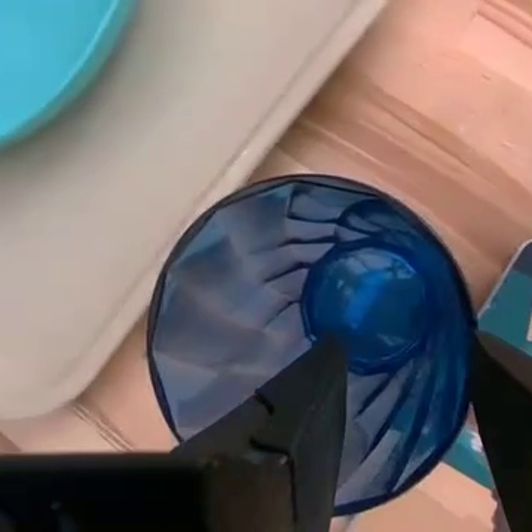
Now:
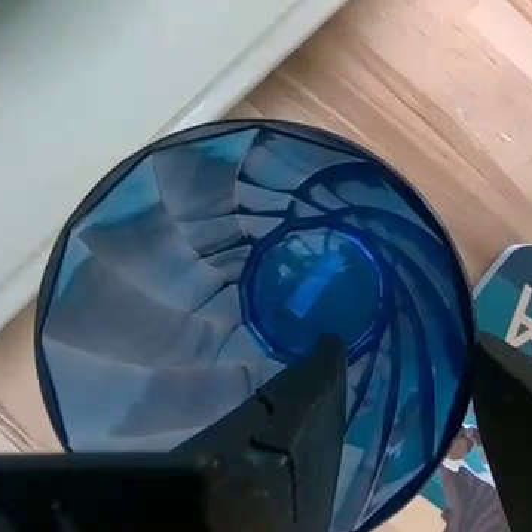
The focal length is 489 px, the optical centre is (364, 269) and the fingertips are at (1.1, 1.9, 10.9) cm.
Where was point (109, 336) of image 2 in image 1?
[201, 350]
